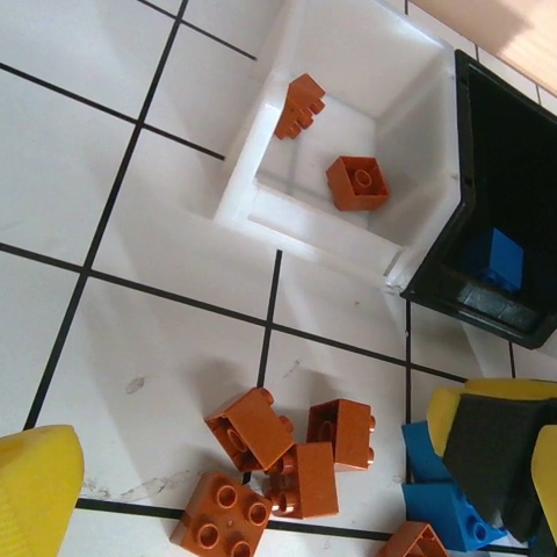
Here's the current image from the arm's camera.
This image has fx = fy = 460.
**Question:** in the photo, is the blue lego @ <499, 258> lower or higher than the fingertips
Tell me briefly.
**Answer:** In the photo, the blue lego @ <499, 258> appears higher than the fingertips.

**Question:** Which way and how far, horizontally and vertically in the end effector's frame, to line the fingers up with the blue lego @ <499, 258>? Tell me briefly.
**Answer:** You'd move 0.141 metres to the right and 0.059 metres down.

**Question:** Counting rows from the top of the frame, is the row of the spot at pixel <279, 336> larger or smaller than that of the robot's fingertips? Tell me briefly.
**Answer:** The row number is smaller for the spot at pixel <279, 336>.

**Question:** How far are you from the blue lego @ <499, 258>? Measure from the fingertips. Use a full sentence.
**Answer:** The distance from the fingertips to the blue lego @ <499, 258> is 0.280 metres.

